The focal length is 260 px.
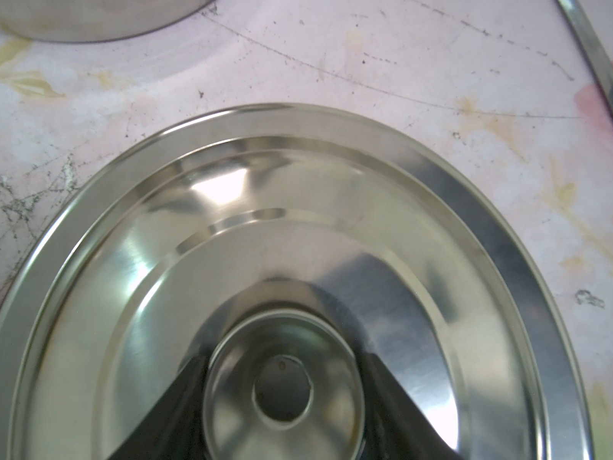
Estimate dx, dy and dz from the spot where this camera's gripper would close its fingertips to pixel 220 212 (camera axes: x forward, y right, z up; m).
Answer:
(0.020, -0.031, 0.056)

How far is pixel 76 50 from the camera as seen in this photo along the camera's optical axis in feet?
0.430

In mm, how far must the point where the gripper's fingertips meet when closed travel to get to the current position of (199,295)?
45

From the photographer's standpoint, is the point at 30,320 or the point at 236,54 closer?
the point at 30,320

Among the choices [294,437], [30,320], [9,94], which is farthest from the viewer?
[9,94]

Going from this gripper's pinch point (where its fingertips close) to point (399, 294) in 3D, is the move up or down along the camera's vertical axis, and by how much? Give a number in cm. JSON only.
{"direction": "up", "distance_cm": 2.1}

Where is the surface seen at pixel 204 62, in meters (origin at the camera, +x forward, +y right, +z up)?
(0.143, -0.060, 0.092)

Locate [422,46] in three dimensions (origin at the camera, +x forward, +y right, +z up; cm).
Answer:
(16.9, 7.2, 10.9)

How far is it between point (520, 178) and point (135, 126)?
0.227 metres

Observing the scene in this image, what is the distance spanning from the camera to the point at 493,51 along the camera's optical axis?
0.177 meters

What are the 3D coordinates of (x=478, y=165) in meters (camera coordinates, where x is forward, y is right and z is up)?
(0.165, 0.102, 0.037)

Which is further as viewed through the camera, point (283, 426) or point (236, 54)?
point (236, 54)

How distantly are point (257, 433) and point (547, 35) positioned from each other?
268mm

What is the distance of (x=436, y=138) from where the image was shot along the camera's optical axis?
16.3cm

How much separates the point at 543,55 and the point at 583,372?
18.2 cm

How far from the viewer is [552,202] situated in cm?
17.0

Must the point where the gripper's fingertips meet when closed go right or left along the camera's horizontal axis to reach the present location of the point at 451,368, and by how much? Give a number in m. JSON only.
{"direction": "right", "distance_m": 0.072}

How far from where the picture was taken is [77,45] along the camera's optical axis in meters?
0.131

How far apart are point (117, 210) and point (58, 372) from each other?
0.214 feet

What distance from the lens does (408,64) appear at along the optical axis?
0.543 ft

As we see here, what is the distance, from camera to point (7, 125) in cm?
12.2

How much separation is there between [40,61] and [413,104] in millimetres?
216

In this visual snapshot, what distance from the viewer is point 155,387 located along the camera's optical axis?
0.100 metres

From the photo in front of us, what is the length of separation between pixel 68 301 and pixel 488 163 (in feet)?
0.752

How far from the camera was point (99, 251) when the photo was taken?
0.344 ft

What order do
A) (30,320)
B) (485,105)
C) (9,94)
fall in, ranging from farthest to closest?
(485,105), (9,94), (30,320)
